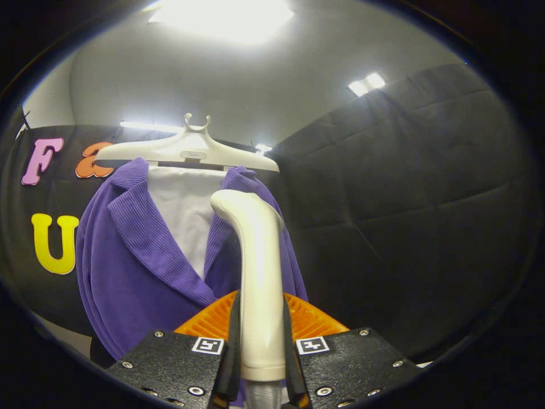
how far between the purple jacket @ (136, 267) and point (282, 121) Answer: 2.93 meters
What is the distance between point (135, 104) and point (332, 143), measured point to point? Answer: 2.39 meters
Which is closest to the camera between the purple jacket @ (136, 267) and point (282, 121)? Answer: the purple jacket @ (136, 267)
What's the length of the vector from point (167, 132) to point (200, 338)? Answer: 1.20 meters
I want to know how far point (200, 338) is from the camera. Answer: 0.06 meters
Would you say point (278, 129) sits under 6 meters away from the camera? Reply YES or NO. Answer: YES
Looking at this photo, is point (225, 125) farther from the camera than point (332, 143)? Reply YES or NO. Answer: YES
